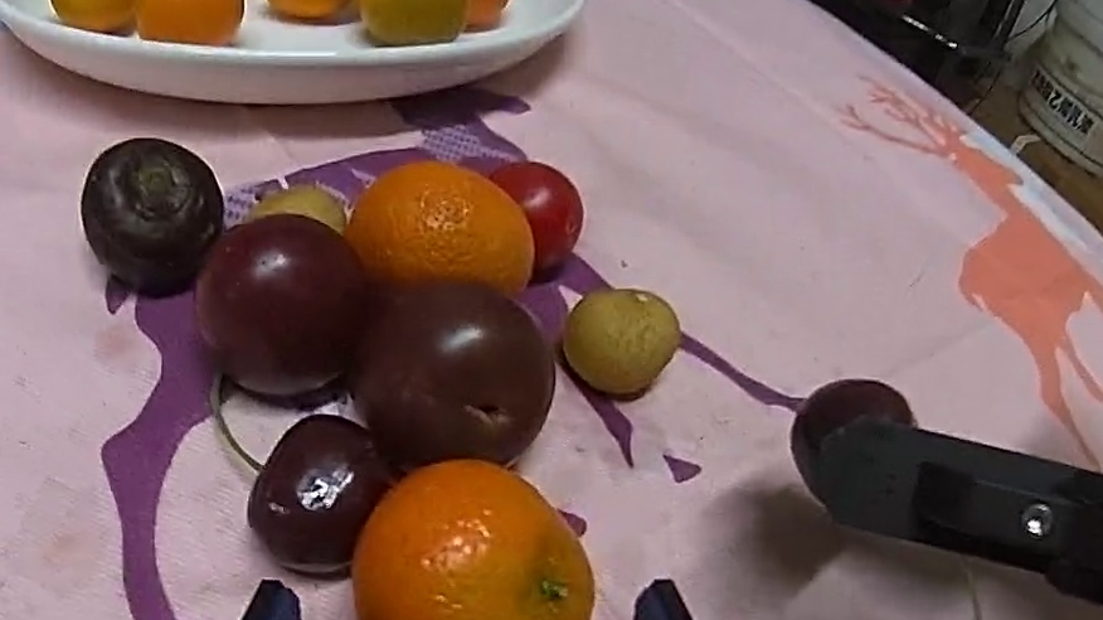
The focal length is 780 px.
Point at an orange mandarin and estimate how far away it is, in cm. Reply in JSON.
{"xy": [469, 586], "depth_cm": 11.2}
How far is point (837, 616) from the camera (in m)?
0.156
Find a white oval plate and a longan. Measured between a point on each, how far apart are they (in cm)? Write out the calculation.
White oval plate: at (273, 80), depth ≈ 21.0 cm
Longan: at (620, 338), depth ≈ 17.6 cm
Offset in the image plane ≈ 12.3 cm
Depth offset = 21.0 - 17.6 = 3.4 cm
Total distance = √(offset in the image plane² + depth offset²) = √(12.3² + 3.4²) = 12.8 cm
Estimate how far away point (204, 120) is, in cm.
22.9
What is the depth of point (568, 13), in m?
0.258
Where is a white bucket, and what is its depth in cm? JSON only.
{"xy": [1091, 85], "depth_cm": 86.9}
